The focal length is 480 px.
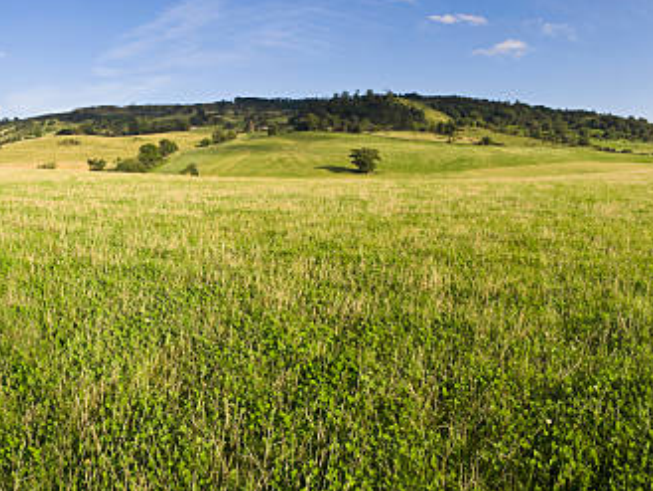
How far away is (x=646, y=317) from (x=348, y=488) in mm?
4961

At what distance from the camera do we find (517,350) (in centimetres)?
494

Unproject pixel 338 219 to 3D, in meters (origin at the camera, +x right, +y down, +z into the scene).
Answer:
(0.31, -0.84, 15.82)

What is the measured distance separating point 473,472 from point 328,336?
2246 mm

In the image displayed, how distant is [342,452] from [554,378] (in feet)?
7.39

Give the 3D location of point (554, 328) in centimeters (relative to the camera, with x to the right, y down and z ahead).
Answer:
(249, 93, 569)

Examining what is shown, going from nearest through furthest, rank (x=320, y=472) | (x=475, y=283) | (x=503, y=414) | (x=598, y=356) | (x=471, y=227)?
(x=320, y=472) → (x=503, y=414) → (x=598, y=356) → (x=475, y=283) → (x=471, y=227)

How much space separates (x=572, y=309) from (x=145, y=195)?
77.0ft

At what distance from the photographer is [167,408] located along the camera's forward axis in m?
3.60

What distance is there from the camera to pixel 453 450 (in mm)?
3341

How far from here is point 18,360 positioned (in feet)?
13.5

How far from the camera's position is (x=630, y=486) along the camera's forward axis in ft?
10.3

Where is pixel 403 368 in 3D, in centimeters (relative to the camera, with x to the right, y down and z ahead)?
(68, 112, 448)

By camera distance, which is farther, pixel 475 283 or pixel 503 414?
pixel 475 283

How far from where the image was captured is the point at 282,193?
92.9ft

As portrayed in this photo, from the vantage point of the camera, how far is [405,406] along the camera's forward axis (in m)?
3.83

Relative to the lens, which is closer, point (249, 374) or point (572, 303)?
point (249, 374)

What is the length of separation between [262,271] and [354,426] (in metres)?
5.08

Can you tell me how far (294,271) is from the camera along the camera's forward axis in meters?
8.19

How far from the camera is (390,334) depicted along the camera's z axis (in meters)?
5.38

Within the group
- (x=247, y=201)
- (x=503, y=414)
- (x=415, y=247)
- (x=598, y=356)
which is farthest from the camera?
(x=247, y=201)

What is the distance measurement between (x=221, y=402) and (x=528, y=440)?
2.21 m

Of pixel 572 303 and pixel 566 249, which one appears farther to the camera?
pixel 566 249
